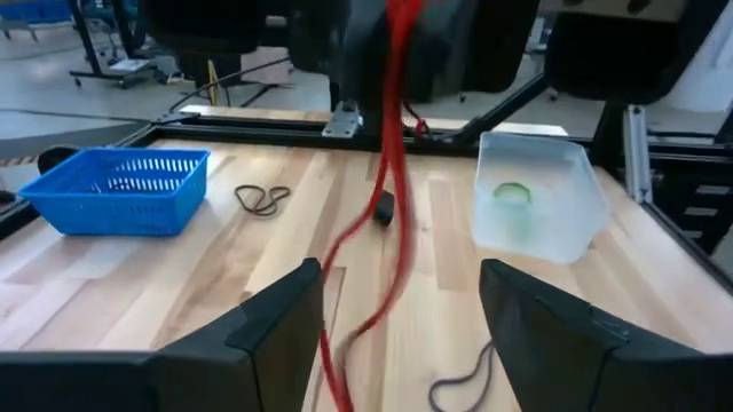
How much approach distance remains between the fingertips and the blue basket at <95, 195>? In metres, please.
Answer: approx. 0.238 metres
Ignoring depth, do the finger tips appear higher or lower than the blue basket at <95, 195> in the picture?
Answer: lower
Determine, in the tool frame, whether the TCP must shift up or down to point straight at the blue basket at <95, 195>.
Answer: down
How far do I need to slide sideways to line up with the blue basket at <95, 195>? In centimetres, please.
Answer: left 27.4 centimetres
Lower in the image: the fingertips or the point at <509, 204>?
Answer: the fingertips
